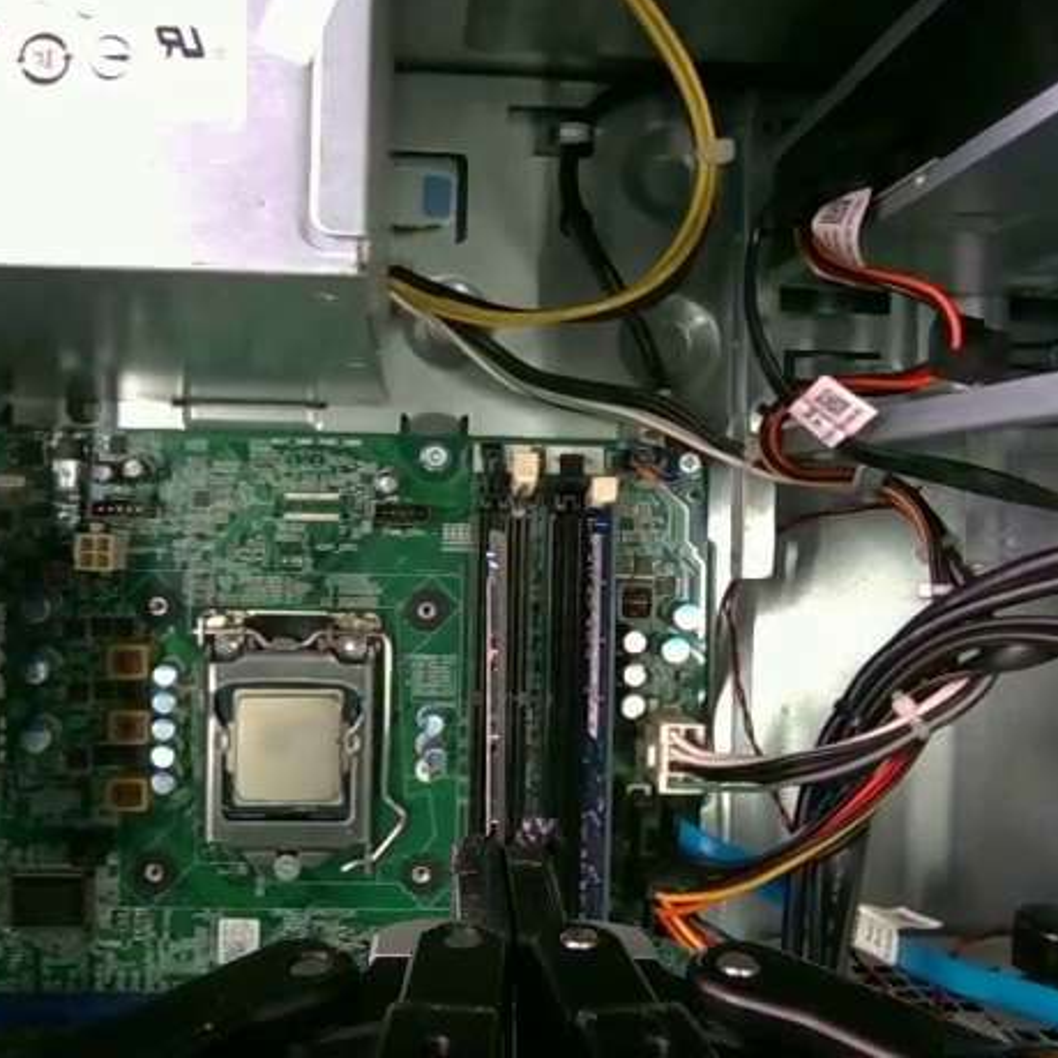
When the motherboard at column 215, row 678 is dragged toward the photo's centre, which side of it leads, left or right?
right
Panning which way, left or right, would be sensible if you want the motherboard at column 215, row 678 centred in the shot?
left
